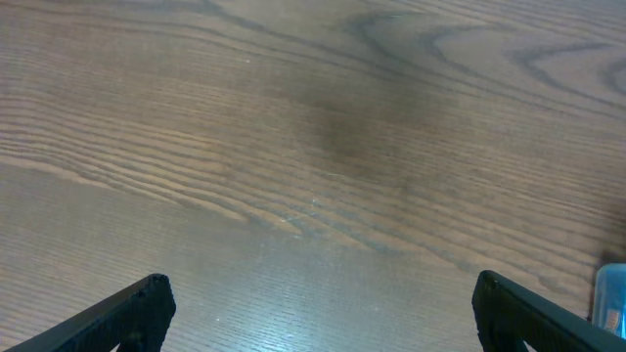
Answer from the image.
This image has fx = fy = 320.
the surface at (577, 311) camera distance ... 30.4 cm
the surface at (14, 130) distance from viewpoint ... 37.4 cm
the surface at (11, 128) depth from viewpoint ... 37.5 cm
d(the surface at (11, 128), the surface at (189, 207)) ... 24.5 cm
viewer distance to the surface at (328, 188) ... 34.2 cm
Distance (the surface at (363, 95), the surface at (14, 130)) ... 41.5 cm
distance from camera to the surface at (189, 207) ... 34.5 cm
